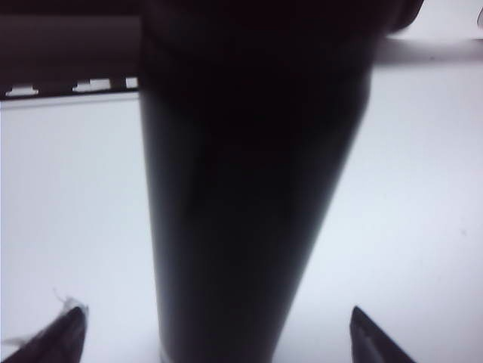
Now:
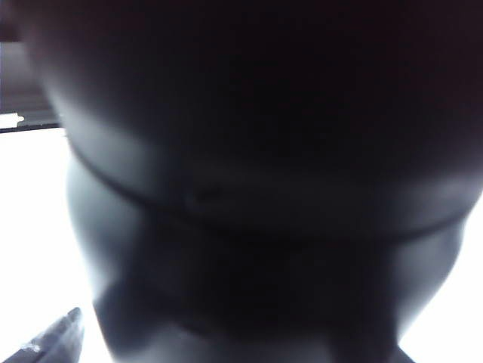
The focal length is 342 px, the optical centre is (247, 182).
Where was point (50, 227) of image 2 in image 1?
[78, 178]
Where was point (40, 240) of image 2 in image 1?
[71, 187]
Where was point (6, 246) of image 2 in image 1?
[42, 192]
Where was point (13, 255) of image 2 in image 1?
[49, 199]
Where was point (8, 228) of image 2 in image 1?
[43, 178]
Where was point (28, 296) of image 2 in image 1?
[64, 229]
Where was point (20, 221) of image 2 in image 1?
[52, 173]
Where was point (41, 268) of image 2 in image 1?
[73, 209]
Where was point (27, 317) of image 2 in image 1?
[64, 244]
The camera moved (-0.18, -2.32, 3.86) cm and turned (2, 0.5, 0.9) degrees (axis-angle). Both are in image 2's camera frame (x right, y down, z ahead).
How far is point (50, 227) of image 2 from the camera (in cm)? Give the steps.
Same point in image 1: (78, 178)
Lens distortion: small
Without the rotation = (78, 178) rotated by (-2, -0.5, -0.9) degrees = (74, 193)
Shift in y = 193 - 227 = -34 px
Pixels from centre = 193 - 182 = 11 px
Depth = (focal length * move down - pixels from centre * move ahead) / shift = (342 * (-2.32) - 11 * 3.86) / (-34) = (-793.44 - 42.46) / (-34) = -835.9 / (-34) = 24.6 cm
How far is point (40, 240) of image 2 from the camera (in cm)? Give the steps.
Same point in image 1: (71, 187)
Lens distortion: small
Without the rotation = (71, 187) rotated by (-2, -0.5, -0.9) degrees = (67, 202)
Shift in y = 202 - 240 = -38 px
Pixels from centre = 202 - 182 = 20 px
Depth = (focal length * move down - pixels from centre * move ahead) / shift = (342 * (-2.32) - 20 * 3.86) / (-38) = (-793.44 - 77.2) / (-38) = -870.64 / (-38) = 22.9 cm
